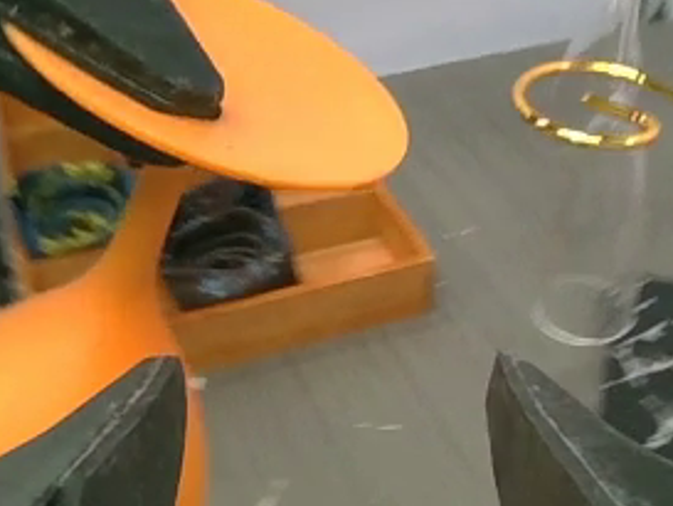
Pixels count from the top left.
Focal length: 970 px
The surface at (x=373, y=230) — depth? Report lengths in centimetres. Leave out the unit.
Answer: 71.5
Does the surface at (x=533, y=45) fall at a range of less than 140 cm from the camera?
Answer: Yes.
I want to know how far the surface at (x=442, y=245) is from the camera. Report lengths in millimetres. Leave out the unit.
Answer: 720
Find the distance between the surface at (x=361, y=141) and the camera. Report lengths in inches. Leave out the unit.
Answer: 6.4
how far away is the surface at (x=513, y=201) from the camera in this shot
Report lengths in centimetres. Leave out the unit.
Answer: 76.1
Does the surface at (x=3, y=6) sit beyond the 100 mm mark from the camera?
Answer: Yes.
